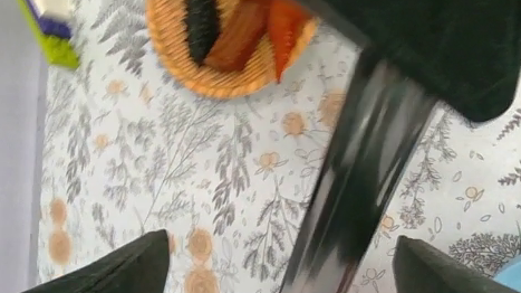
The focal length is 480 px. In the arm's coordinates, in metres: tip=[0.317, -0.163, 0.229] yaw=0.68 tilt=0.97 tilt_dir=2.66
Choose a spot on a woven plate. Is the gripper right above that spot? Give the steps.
Woven plate: at (215, 84)
Where the gripper would land: (435, 212)
Offset right in the picture ≈ -0.174 m
Offset up in the picture ≈ 0.102 m
Picture right, in the arm's axes = (cos(yaw), sin(yaw)) = (cos(0.68), sin(0.68)) = (0.778, 0.629)
Picture up, in the arm's axes = (-sin(yaw), cos(yaw)) = (-0.629, 0.778)
Move = offset right × picture right + offset up × picture up = -0.174 × (0.778, 0.629) + 0.102 × (-0.629, 0.778) = (-0.200, -0.030) m
Goal = tip + move = (0.317, -0.163) + (-0.200, -0.030) = (0.117, -0.193) m
Length of the move = √((-0.200)² + (-0.030)²) = 0.202 m
Lined up (within 0.02 m)? 0.202 ≥ 0.02, so no
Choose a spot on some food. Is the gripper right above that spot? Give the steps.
Food: at (202, 21)
Where the gripper would land: (435, 212)
Offset right in the picture ≈ -0.180 m
Offset up in the picture ≈ 0.153 m
Picture right, in the arm's axes = (cos(yaw), sin(yaw)) = (cos(0.68), sin(0.68)) = (0.778, 0.629)
Picture up, in the arm's axes = (-sin(yaw), cos(yaw)) = (-0.629, 0.778)
Move = offset right × picture right + offset up × picture up = -0.180 × (0.778, 0.629) + 0.153 × (-0.629, 0.778) = (-0.236, 0.006) m
Goal = tip + move = (0.317, -0.163) + (-0.236, 0.006) = (0.081, -0.157) m
Length of the move = √((-0.236)² + 0.006²) = 0.236 m
Lined up (within 0.02 m)? 0.236 ≥ 0.02, so no
